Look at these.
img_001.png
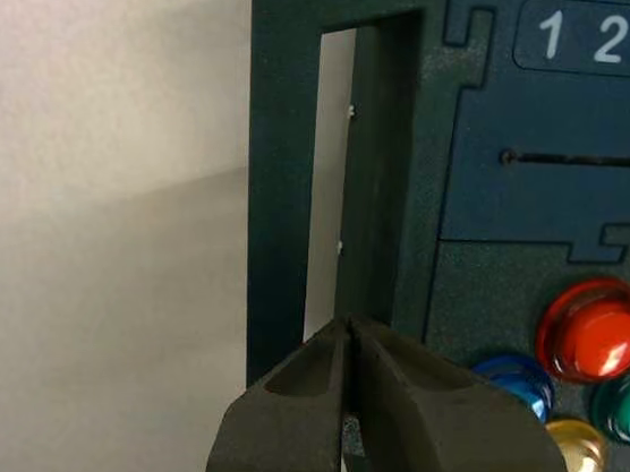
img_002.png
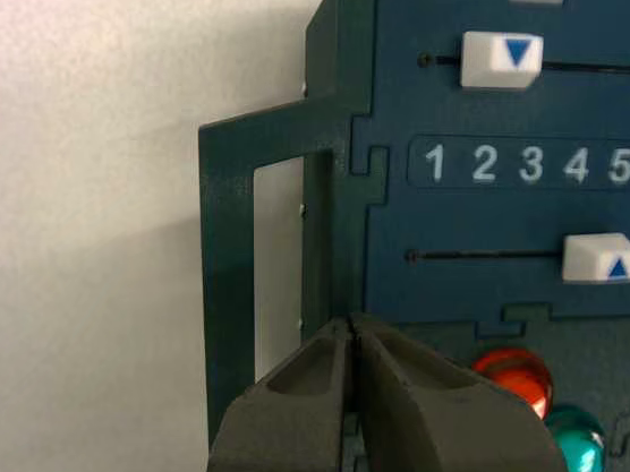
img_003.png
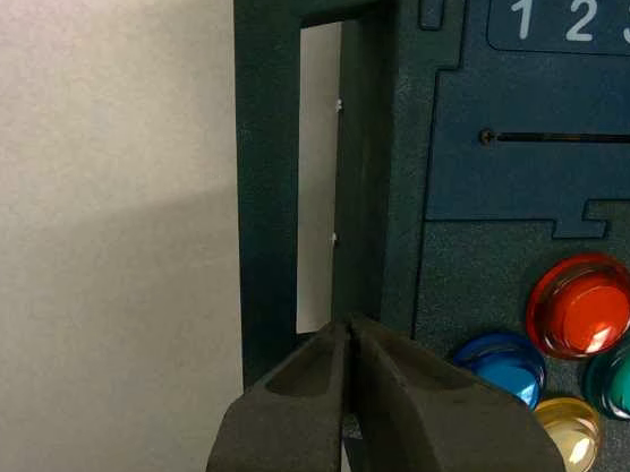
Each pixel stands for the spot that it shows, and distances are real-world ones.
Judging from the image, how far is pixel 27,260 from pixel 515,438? 20.6 cm
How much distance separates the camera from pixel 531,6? 12.3 cm
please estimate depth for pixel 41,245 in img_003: 20.7 cm
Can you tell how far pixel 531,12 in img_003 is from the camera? 12.4 cm
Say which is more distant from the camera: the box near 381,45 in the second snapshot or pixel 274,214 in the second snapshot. Pixel 274,214 in the second snapshot
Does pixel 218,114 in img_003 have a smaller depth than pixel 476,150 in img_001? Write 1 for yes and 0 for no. 0
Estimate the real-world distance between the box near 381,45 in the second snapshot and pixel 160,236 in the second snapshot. 13.7 cm
